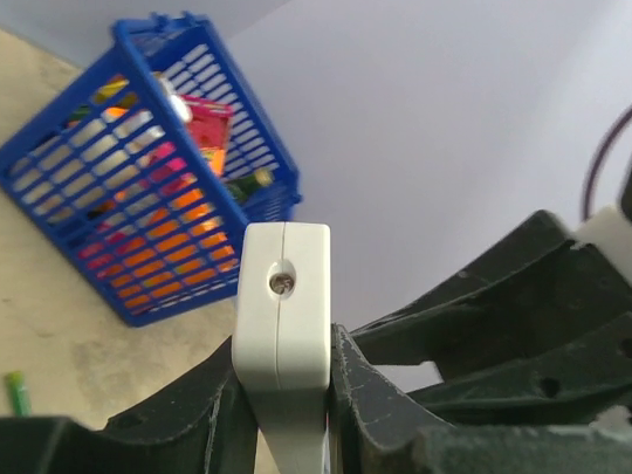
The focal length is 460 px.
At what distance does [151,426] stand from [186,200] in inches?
15.94

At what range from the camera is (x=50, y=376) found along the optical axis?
39.9cm

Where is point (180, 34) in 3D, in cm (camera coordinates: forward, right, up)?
(67.0, -19.5, 29.2)

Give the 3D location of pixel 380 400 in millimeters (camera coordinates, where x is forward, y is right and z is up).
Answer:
(83, 12, -30)

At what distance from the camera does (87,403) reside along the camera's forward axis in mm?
420

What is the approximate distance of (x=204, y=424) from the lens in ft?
0.231

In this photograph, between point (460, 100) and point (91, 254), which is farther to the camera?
point (460, 100)

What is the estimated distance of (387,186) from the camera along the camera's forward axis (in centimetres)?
79.1

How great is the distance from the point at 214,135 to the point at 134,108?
31.4 centimetres

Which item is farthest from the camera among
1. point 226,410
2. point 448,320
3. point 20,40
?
point 20,40

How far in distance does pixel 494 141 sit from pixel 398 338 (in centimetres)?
63.9

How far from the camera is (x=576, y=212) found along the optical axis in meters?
0.721

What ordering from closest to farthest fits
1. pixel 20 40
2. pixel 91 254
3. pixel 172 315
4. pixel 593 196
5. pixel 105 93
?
pixel 105 93 < pixel 91 254 < pixel 172 315 < pixel 20 40 < pixel 593 196

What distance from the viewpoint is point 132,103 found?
0.425 metres

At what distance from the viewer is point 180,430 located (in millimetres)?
66

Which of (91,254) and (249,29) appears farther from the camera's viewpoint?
(249,29)

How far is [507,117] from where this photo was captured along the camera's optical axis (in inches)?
29.48

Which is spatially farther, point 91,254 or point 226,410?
point 91,254

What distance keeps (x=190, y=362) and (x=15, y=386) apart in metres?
0.263

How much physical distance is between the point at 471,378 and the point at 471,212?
2.027 feet

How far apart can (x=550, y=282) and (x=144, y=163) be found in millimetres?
361

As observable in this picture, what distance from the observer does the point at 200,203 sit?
0.437 meters

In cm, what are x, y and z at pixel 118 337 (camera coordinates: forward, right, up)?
(50.3, -22.0, -11.2)
